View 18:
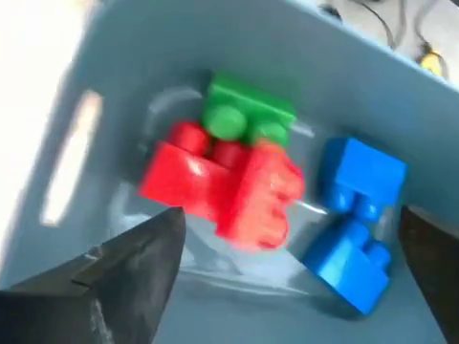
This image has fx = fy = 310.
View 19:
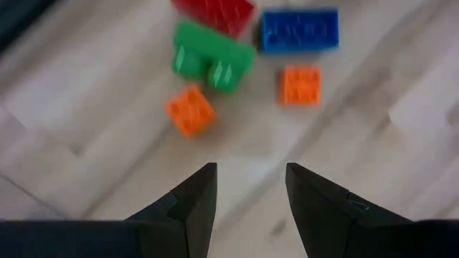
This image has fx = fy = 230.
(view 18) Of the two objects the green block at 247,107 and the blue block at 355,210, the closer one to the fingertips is the green block.
